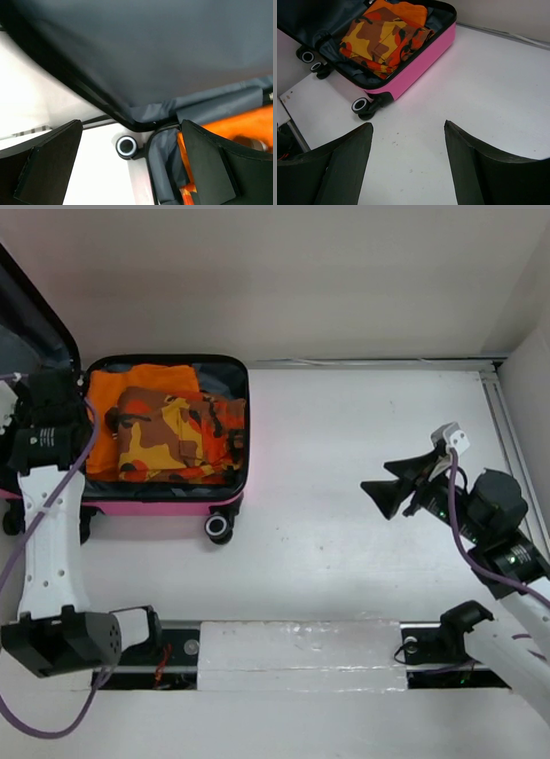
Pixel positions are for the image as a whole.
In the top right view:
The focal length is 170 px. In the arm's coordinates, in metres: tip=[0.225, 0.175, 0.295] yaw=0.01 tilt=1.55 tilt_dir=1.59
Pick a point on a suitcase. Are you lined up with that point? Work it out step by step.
Suitcase: at (413, 68)
Spot straight below the gripper: (439, 191)
Offset right in the image ≈ -0.036 m
Offset up in the image ≈ 0.305 m
Image right, in the arm's axes = (cos(yaw), sin(yaw)) = (cos(0.01), sin(0.01)) = (1.000, 0.010)
Image up, in the arm's axes = (-sin(yaw), cos(yaw)) = (-0.010, 1.000)
Move = offset right × image right + offset up × image up = -0.036 × (1.000, 0.010) + 0.305 × (-0.010, 1.000) = (-0.039, 0.305) m
Target = tip + move = (0.225, 0.175) + (-0.039, 0.305) = (0.186, 0.480) m
Length of the move = √((-0.039)² + 0.305²) = 0.307 m
Lined up (within 0.02 m)? 0.307 ≥ 0.02, so no
